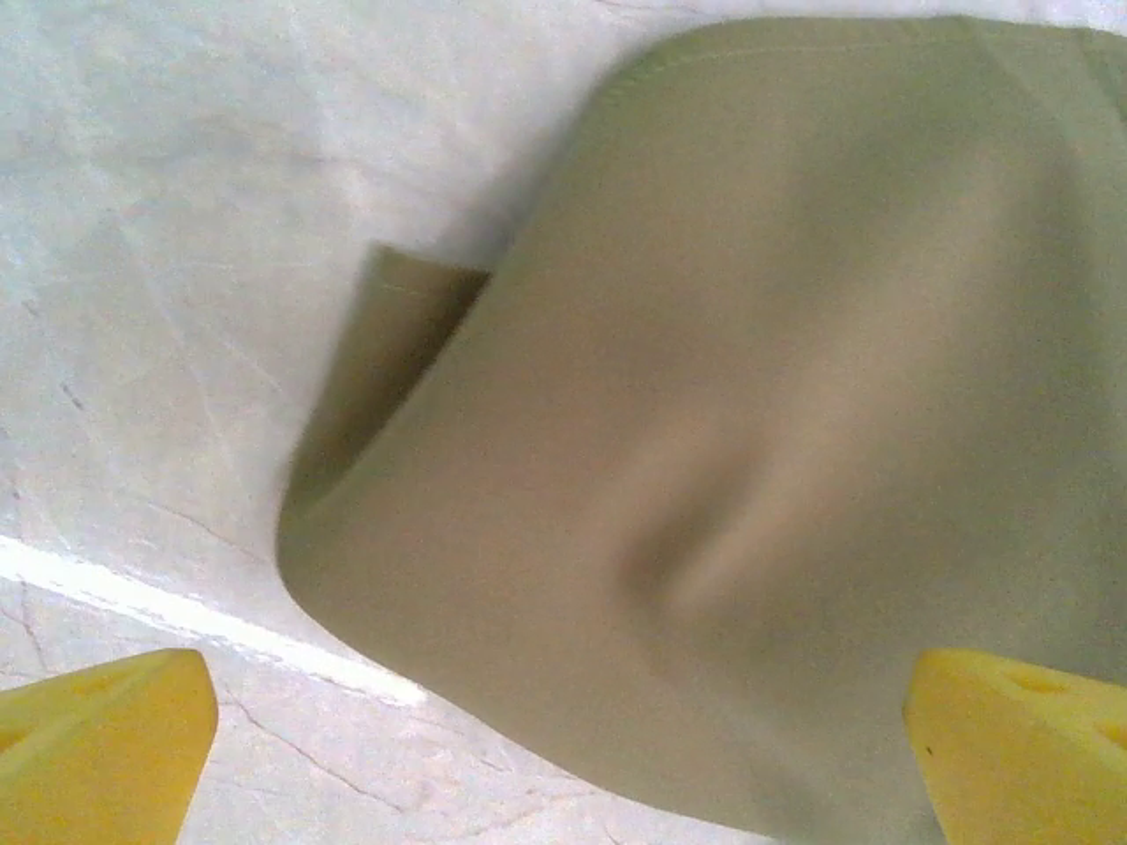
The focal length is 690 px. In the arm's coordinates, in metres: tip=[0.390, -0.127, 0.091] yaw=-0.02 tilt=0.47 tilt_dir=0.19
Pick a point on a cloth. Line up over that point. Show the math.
Cloth: at (765, 432)
Going straight down, the gripper lands at: (418, 488)
Error right in the picture ≈ 0.086 m
Error up in the picture ≈ 0.002 m
Picture right, in the arm's axes = (cos(yaw), sin(yaw)) = (cos(-0.02), sin(-0.02)) = (1.000, -0.020)
Picture up, in the arm's axes = (-sin(yaw), cos(yaw)) = (0.020, 1.000)
Move = error right × picture right + error up × picture up = 0.086 × (1.000, -0.020) + 0.002 × (0.020, 1.000) = (0.086, 0.000) m
Goal = tip + move = (0.390, -0.127) + (0.086, 0.000) = (0.476, -0.127) m
Distance to move = √(0.086² + 0.000²) = 0.086 m
Lined up before the move (within 0.02 m)? 0.086 ≥ 0.02, so no
